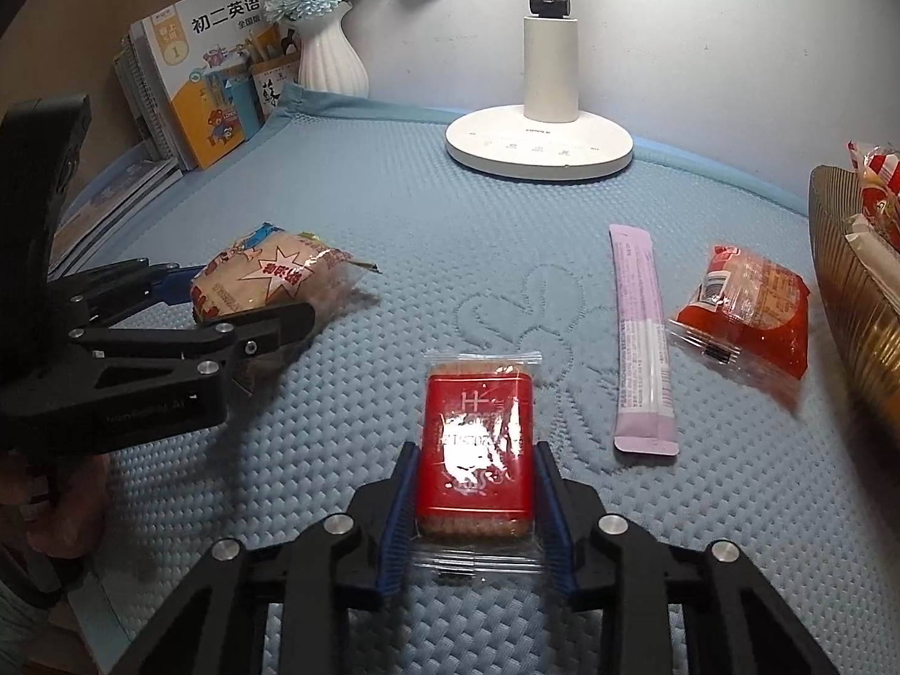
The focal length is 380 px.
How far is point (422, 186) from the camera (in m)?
0.25
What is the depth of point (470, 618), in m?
0.10
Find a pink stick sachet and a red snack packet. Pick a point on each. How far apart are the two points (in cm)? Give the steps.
Pink stick sachet: at (647, 421), depth ≈ 12.7 cm
Red snack packet: at (475, 463), depth ≈ 11.1 cm
Difference in the image plane ≈ 6.3 cm
Depth difference = 12.7 − 11.1 = 1.6 cm
Total distance = √(difference in the image plane² + depth difference²) = √(6.3² + 1.6²) = 6.5 cm
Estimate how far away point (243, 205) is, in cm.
27.2
